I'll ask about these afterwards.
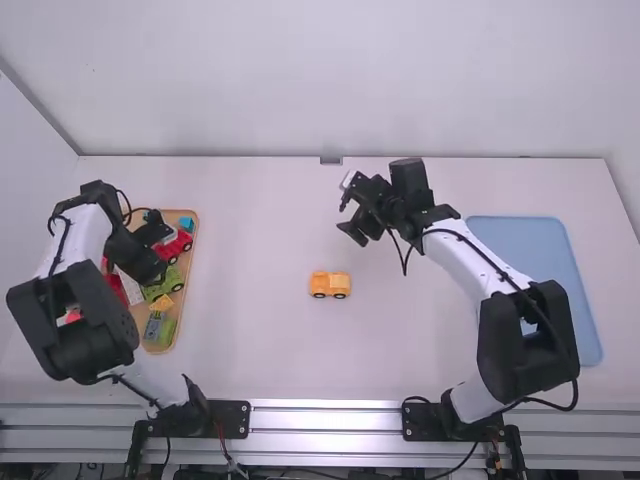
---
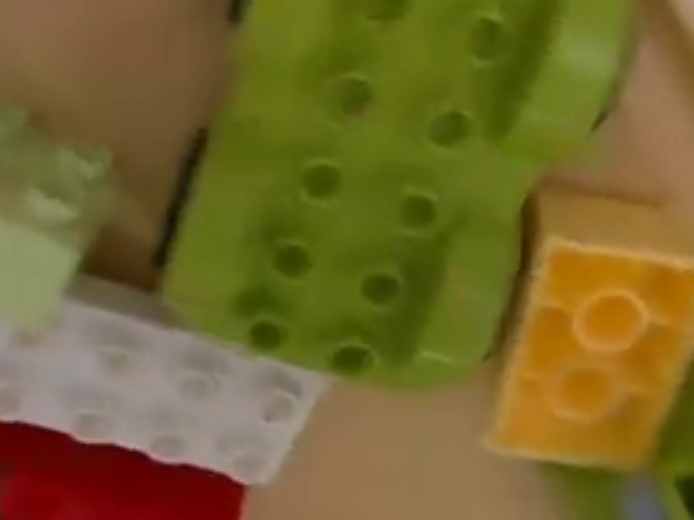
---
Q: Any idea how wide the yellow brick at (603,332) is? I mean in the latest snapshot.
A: 0.033 m
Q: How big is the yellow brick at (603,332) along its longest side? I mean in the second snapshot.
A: 0.051 m
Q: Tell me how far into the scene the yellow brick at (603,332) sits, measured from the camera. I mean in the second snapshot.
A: 0.179 m
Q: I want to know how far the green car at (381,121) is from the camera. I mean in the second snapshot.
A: 0.160 m
